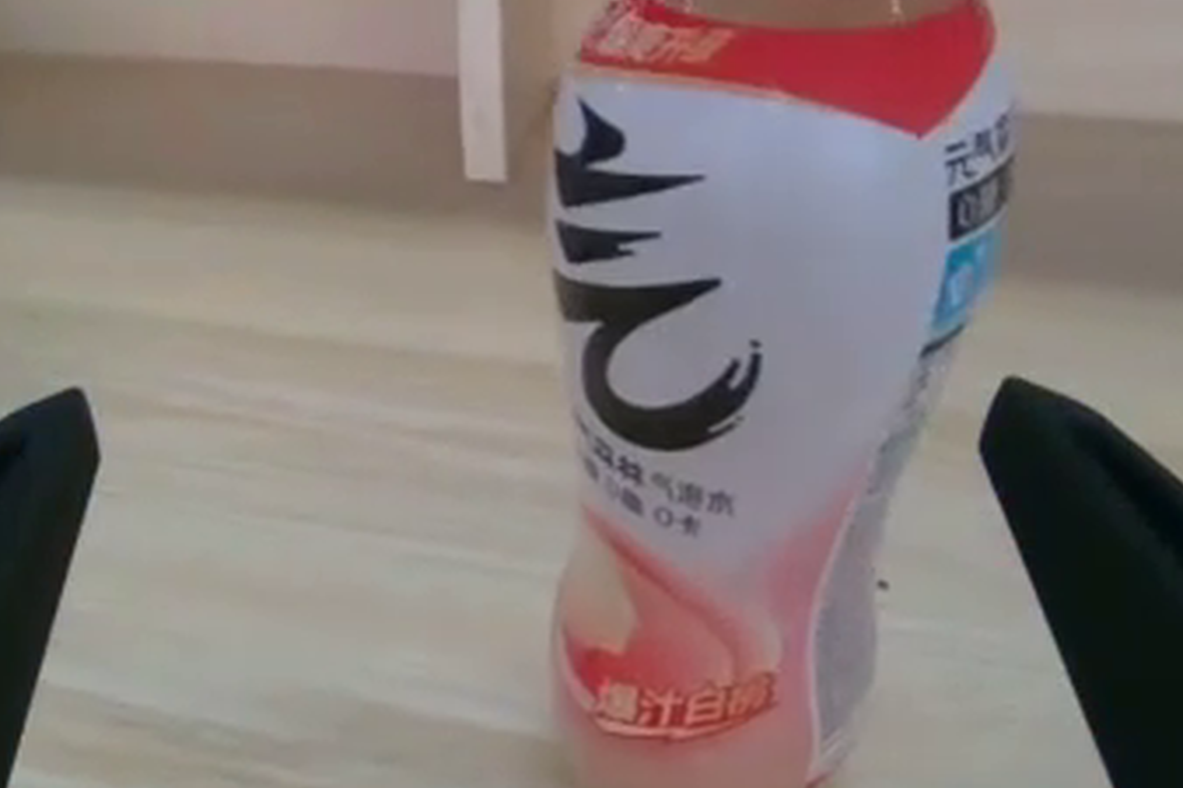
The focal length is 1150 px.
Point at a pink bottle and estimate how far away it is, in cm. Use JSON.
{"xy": [768, 362], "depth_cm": 15.3}
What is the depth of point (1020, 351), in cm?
36.4
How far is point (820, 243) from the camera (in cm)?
14.0
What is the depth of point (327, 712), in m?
0.284
